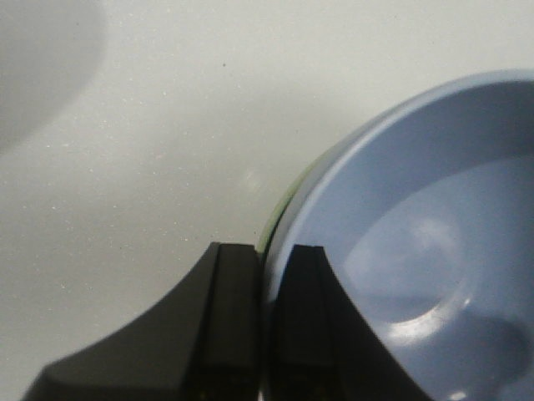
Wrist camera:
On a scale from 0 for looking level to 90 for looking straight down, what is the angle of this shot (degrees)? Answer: 81
